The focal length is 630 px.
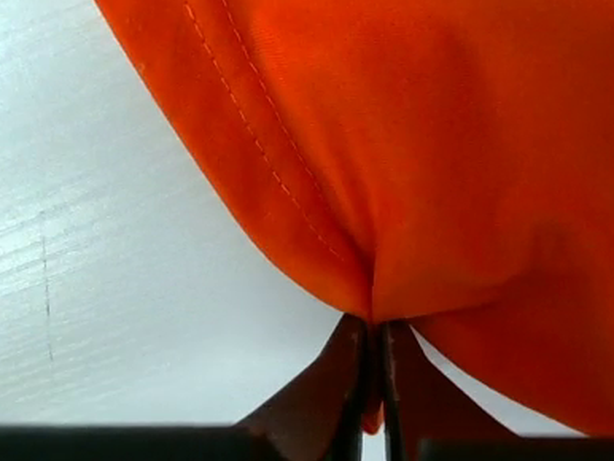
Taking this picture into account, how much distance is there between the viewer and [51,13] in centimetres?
12.6

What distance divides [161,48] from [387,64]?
1.70 inches

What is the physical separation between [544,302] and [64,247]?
111mm

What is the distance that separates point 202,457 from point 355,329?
9.6cm

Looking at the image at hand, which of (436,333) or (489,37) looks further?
(436,333)

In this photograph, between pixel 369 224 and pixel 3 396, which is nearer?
pixel 369 224

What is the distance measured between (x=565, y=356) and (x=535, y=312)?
13 mm

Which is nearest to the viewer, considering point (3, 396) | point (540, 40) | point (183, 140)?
point (540, 40)

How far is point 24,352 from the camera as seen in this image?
0.17 m

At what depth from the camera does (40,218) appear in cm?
15.1

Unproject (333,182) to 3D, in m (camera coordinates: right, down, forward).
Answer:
(0.006, -0.010, 0.130)

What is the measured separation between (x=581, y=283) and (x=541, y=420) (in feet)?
0.17

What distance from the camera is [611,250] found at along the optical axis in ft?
0.40

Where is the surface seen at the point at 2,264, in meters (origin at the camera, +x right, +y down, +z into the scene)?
(-0.073, 0.008, 0.159)

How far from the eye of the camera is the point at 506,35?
0.357 ft

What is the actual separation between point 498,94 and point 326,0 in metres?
0.04

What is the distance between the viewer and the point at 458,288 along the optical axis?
0.13 metres

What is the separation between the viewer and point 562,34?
0.351 ft

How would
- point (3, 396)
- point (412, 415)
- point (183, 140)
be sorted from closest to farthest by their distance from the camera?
point (412, 415) < point (183, 140) < point (3, 396)

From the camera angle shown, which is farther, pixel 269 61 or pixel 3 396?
pixel 3 396

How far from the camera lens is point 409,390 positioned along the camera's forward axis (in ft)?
0.30

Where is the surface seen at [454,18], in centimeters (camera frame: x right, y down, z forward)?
(2.6, -3.8, 10.9)

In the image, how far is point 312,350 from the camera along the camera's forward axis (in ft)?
0.52
